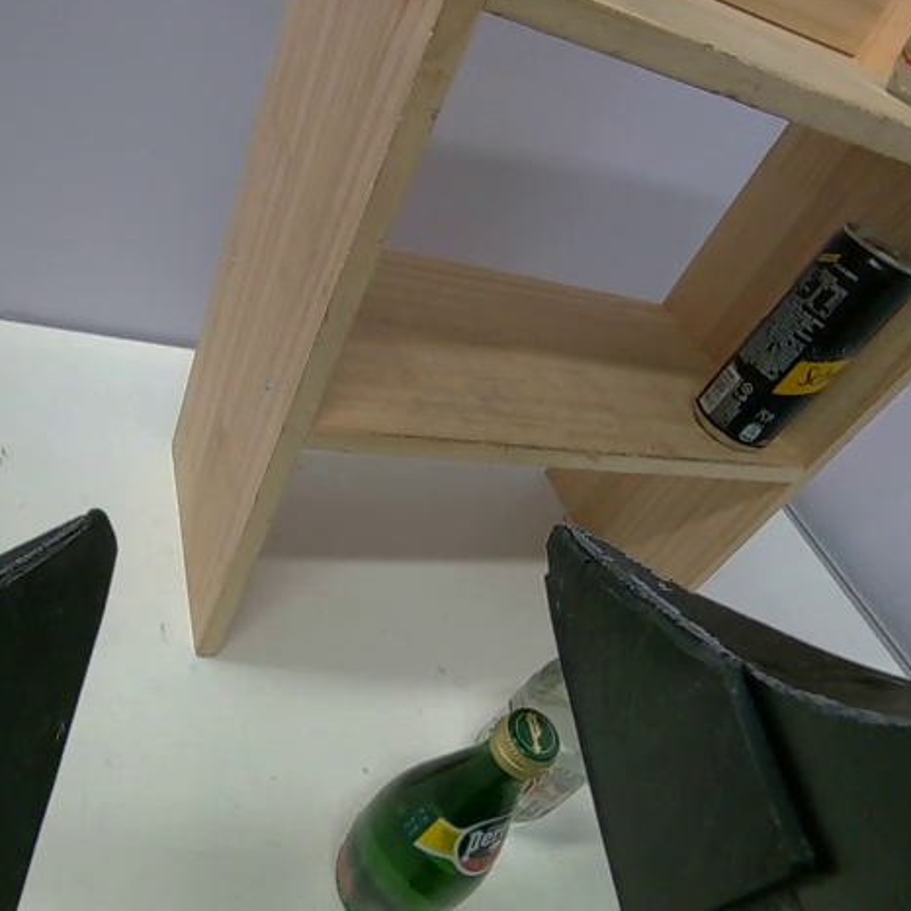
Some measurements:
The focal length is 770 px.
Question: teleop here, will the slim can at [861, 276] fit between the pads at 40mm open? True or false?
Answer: false

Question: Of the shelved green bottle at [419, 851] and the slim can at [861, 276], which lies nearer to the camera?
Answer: the shelved green bottle

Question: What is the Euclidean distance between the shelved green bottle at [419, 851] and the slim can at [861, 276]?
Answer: around 15.7in

